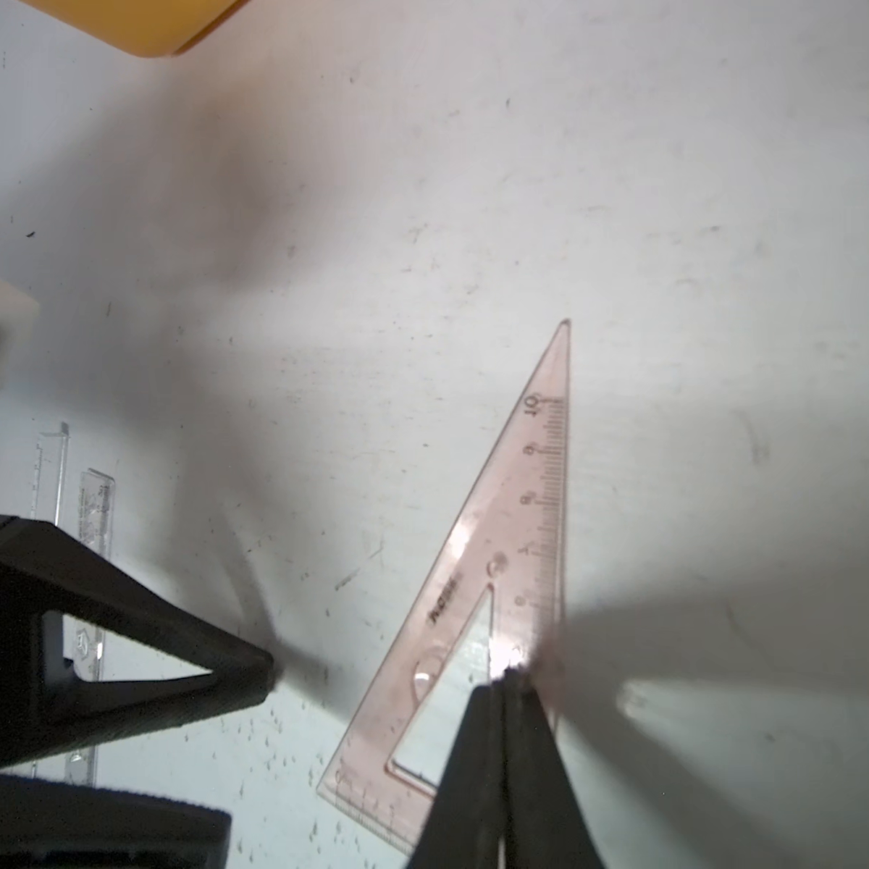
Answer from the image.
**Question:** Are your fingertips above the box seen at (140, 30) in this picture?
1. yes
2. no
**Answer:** 2

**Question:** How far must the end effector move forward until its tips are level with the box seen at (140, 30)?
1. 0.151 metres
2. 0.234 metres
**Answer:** 1

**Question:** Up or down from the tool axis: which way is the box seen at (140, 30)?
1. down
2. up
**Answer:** 2

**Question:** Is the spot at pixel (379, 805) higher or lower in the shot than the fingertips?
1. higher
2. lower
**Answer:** 2

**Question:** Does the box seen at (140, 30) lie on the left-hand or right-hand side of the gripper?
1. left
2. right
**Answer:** 1

